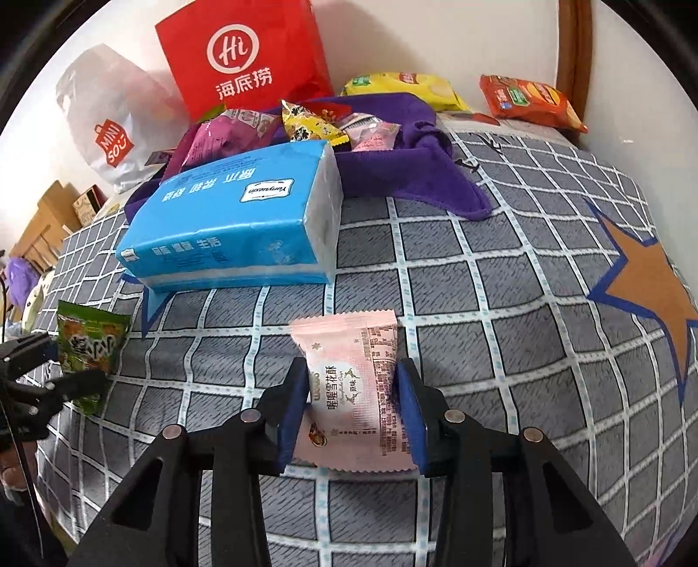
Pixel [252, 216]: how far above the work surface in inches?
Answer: 2.1
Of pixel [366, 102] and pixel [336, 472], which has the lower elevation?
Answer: pixel [336, 472]
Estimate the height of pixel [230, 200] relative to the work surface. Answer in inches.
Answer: 2.2
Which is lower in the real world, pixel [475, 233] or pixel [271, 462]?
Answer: pixel [475, 233]
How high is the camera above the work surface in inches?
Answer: 4.8
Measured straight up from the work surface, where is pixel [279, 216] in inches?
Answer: 2.1
